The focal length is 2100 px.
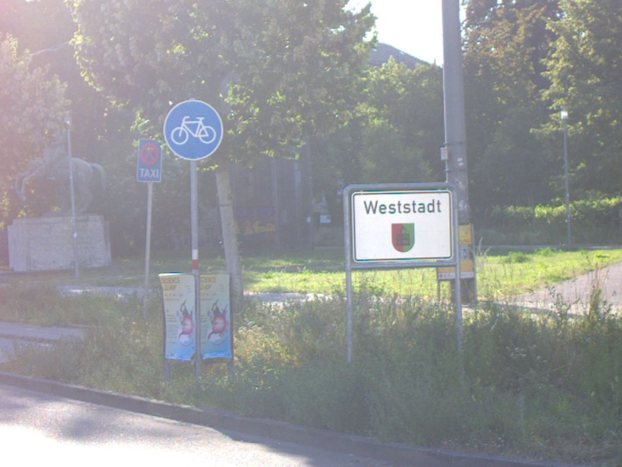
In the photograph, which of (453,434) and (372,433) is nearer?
(453,434)

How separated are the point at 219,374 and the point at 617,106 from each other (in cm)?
6065

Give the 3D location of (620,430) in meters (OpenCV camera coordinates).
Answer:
(2.28, 1.44, 15.55)

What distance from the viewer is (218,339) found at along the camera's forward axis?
2065 centimetres

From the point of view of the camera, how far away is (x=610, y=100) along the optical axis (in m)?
79.4

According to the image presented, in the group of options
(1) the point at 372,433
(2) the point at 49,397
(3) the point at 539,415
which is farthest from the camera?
(2) the point at 49,397

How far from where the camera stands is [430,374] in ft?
57.7

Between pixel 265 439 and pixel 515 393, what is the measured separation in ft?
7.54

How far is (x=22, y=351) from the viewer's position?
3080 cm

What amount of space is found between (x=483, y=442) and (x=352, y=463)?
0.97m

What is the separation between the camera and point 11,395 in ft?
74.8

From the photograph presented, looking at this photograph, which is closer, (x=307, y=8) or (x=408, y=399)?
(x=408, y=399)

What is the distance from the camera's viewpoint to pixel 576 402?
59.3ft

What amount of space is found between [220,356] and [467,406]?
5.78 meters

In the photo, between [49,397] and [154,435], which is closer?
[154,435]

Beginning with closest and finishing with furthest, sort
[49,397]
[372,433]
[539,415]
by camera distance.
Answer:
[539,415] < [372,433] < [49,397]

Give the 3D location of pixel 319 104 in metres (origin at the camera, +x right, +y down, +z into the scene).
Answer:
(0.12, -1.72, 28.12)

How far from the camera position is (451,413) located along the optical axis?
50.5ft

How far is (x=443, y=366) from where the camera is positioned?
1773 cm

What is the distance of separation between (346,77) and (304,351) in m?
6.77

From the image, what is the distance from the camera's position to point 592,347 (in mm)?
19796

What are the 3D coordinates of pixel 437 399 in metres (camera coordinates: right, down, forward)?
(0.92, 1.21, 15.44)

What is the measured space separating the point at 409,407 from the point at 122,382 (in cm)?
710
